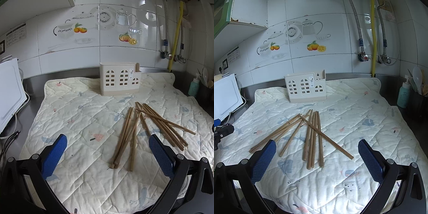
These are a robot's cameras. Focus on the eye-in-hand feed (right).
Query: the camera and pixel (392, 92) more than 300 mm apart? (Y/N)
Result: Y
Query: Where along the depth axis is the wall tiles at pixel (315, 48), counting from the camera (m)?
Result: 0.476 m
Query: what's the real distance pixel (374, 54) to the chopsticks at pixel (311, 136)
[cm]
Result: 50.7 cm
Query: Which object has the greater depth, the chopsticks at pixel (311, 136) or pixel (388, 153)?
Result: the chopsticks at pixel (311, 136)
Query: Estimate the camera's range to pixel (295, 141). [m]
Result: 0.271 m
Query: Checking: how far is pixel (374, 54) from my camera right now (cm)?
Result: 43.2 cm
